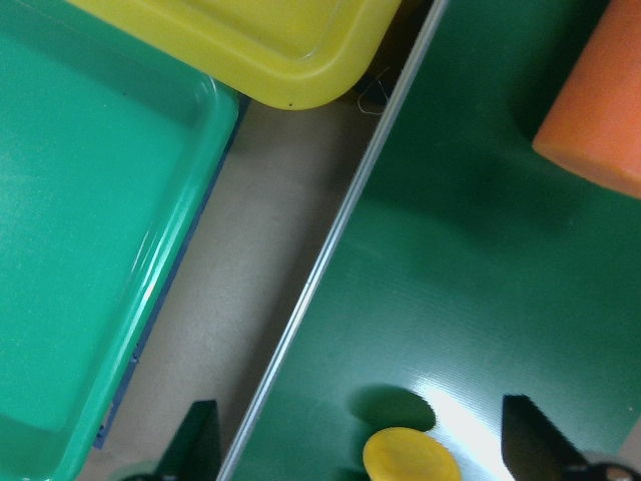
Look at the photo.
To end up at the orange cylinder, does the yellow tray at <292, 54> have to move farther from the camera or closer to it? closer
From the gripper, is the orange cylinder toward the right or left edge of the image? right
Is the yellow tray at <292, 54> positioned to the left of the end effector? (Y/N) Y
To bring the yellow tray at <292, 54> to the green tray at <114, 130>, should the robot move it toward the left or the right side of the image? left
Up or down: which image direction moves the gripper away from the yellow tray at <292, 54>? down
